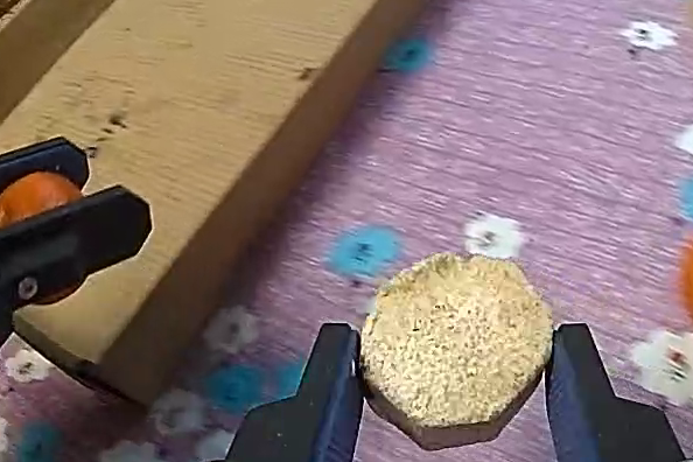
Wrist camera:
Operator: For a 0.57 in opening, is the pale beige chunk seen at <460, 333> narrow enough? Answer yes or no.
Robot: no
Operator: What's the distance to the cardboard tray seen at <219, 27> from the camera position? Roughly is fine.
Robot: around 13 in
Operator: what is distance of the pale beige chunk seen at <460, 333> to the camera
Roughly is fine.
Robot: around 4 in
